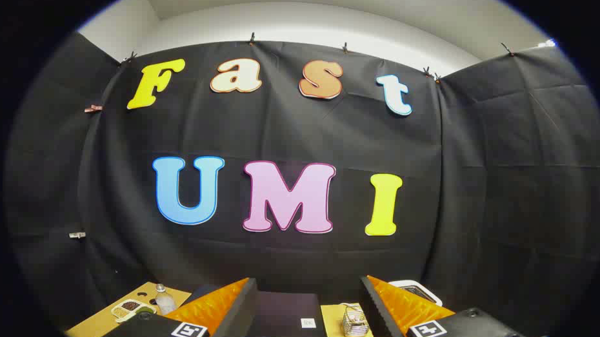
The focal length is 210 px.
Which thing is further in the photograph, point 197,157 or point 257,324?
point 197,157

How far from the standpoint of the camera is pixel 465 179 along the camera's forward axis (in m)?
0.819

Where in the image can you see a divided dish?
[131, 308]

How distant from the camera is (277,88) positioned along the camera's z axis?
892 mm

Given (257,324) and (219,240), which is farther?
(219,240)

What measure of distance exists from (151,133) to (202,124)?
273 mm

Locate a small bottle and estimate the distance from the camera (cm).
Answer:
(164, 301), 36.5 cm

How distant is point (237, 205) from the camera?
78.9 cm

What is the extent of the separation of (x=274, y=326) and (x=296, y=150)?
27.81 inches

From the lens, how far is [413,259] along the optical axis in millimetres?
828

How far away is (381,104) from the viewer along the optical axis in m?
0.954

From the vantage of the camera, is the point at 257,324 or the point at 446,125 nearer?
the point at 257,324

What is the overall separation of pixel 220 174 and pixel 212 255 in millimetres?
379

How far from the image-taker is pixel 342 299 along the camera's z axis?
742 mm

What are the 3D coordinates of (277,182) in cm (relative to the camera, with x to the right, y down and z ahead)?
(-8.9, 6.2, 81.8)

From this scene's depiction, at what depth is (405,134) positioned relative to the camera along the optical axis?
941mm

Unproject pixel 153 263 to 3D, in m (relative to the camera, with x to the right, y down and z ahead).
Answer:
(-0.671, 0.458, 0.685)

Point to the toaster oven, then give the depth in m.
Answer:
(282, 335), 0.271 m

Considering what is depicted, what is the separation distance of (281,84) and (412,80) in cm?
76.8

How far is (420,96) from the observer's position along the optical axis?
1008 millimetres

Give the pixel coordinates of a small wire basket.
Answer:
[354, 323]
